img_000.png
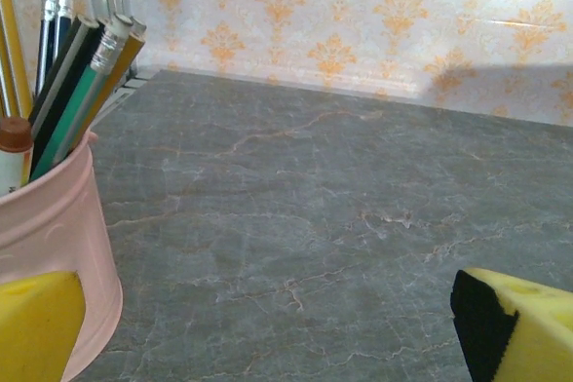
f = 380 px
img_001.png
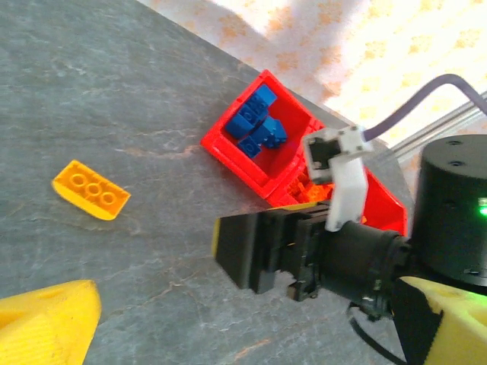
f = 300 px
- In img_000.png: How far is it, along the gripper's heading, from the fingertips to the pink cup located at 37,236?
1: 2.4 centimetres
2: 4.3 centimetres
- 2
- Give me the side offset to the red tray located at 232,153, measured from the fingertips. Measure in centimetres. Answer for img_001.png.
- Left 1.6 centimetres
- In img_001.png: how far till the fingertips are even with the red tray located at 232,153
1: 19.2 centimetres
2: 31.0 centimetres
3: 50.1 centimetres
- 2
